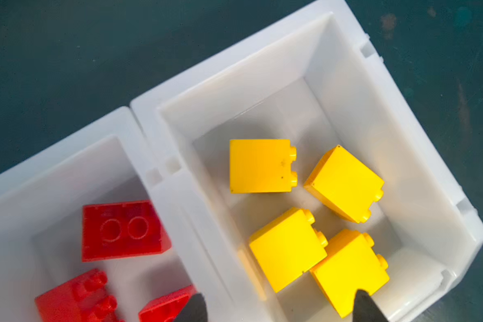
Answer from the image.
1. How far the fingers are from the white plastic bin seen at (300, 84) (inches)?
about 5.9 in
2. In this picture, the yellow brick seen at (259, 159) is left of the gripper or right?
left
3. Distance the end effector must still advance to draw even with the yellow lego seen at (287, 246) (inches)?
about 2.4 in
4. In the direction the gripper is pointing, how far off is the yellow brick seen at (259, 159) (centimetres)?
about 8.7 cm
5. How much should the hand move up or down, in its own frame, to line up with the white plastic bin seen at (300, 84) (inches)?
0.9 in up
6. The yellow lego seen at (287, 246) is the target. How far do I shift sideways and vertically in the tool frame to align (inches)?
0.3 in right, 1.8 in down
